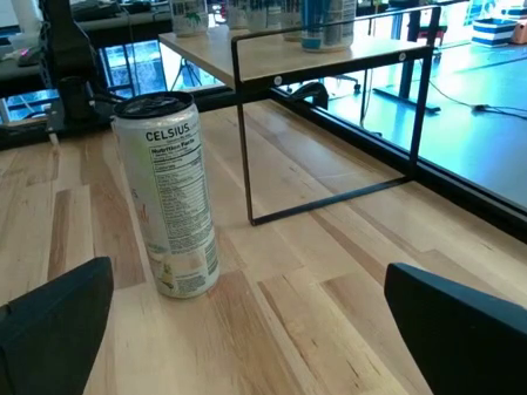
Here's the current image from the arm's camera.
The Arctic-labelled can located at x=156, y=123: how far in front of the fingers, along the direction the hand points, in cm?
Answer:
About 14.3cm along the axis.
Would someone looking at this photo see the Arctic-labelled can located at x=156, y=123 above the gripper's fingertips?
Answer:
Yes.
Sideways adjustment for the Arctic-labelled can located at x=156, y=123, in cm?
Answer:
Should be 5.1cm left.
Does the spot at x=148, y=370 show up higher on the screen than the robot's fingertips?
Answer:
No.
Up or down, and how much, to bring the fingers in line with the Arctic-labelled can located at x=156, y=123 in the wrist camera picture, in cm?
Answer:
Should be 2.5cm up.
